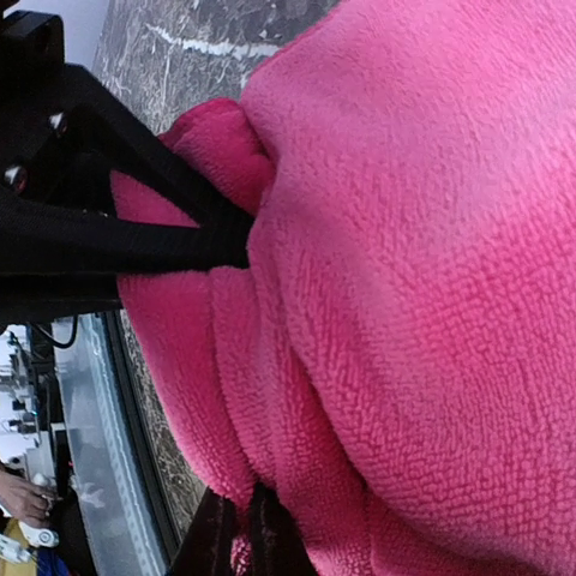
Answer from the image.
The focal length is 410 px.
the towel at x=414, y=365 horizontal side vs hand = right
